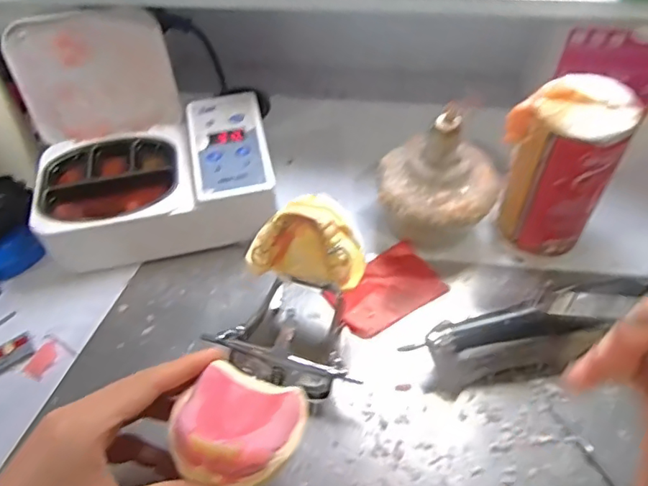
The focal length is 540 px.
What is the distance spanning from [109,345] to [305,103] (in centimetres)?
32.6

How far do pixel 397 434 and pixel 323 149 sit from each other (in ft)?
0.949

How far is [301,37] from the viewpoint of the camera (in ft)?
1.875

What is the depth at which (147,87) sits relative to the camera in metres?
0.473

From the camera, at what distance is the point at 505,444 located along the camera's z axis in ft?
1.111

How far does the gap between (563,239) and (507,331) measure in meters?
0.103

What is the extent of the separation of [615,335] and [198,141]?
1.112ft

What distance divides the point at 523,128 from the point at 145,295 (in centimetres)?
30.7

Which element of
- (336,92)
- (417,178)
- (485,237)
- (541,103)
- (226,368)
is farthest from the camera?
(336,92)

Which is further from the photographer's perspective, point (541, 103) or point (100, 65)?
point (100, 65)

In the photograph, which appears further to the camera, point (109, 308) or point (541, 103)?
point (109, 308)

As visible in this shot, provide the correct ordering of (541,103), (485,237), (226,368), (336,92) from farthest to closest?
(336,92)
(485,237)
(541,103)
(226,368)

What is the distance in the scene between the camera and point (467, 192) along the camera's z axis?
395 millimetres

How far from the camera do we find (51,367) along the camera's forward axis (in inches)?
15.16

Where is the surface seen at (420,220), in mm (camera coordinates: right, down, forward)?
(71, -17, 394)

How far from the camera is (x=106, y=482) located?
25.5 cm

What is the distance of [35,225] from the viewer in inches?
15.73

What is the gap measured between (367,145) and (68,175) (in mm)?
274

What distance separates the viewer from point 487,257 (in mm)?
438

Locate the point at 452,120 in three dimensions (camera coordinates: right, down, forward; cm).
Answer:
(8.9, -8.5, 37.2)

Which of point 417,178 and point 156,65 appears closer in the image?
point 417,178

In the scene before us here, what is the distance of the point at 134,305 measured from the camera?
1.372 feet

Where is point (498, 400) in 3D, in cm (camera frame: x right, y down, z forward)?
(11.7, 10.5, 35.8)
